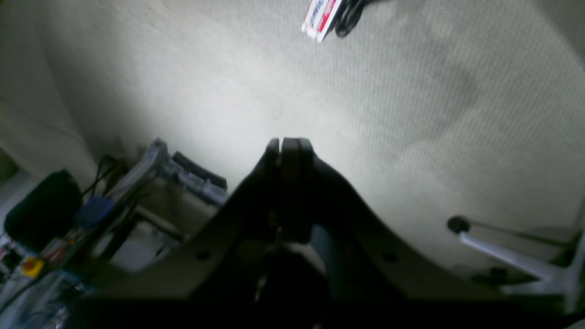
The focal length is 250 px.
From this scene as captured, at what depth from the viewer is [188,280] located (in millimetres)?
48

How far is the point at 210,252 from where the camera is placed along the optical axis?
0.06 meters
